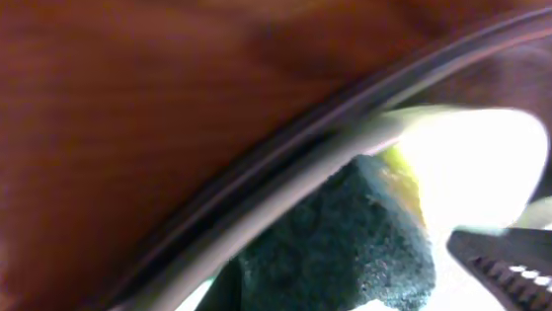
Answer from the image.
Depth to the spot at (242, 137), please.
Around 6.6 cm

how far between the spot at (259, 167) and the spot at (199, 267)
Around 2.5 cm

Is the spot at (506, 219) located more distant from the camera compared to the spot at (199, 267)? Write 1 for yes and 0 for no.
1

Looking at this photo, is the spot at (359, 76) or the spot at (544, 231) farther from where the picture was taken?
The spot at (544, 231)

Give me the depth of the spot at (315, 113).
Around 7.2 cm

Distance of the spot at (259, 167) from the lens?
Around 6.8 cm

